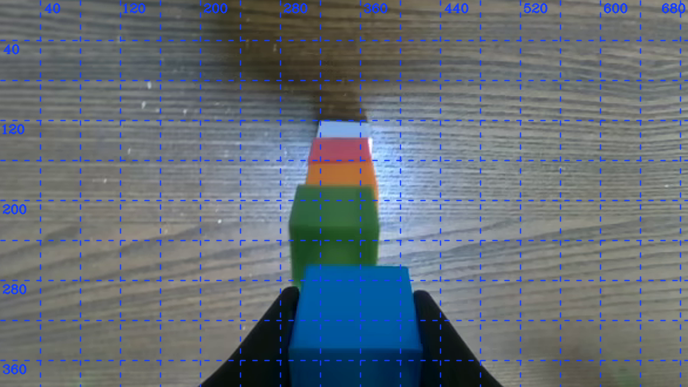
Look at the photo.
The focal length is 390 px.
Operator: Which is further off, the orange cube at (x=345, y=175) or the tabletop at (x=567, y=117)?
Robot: the tabletop
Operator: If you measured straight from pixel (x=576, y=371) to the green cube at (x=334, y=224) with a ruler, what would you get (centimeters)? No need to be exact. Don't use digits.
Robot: twenty-seven centimetres
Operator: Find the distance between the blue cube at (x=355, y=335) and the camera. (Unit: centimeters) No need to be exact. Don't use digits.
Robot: seven centimetres
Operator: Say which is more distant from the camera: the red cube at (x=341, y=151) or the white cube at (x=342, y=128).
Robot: the white cube
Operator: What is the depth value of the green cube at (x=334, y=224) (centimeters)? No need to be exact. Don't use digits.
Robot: twelve centimetres
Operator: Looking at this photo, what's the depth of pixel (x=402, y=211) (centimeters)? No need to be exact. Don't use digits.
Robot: twenty-two centimetres
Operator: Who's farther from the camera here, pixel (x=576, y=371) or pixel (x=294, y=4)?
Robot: pixel (x=576, y=371)
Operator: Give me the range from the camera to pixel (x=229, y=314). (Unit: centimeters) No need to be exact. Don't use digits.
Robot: twenty-five centimetres
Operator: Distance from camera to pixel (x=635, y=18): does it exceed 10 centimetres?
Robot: yes
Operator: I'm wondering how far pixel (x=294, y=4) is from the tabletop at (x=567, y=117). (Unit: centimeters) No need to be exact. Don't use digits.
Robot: fifteen centimetres
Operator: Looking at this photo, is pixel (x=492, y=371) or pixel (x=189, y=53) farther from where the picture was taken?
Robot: pixel (x=492, y=371)
